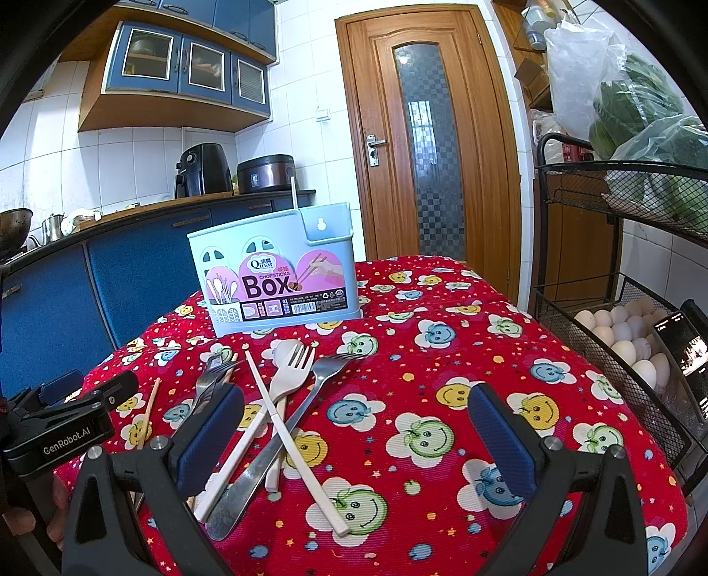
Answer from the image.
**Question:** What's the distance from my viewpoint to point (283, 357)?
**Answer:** Depth: 240 mm.

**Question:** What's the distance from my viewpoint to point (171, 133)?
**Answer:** Depth: 958 mm.

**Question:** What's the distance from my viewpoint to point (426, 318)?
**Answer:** Depth: 265 mm.

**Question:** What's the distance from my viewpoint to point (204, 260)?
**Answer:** Depth: 275 mm.

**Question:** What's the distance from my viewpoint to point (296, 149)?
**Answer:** Depth: 1377 mm.

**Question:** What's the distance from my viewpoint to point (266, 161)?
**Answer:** Depth: 1157 mm.

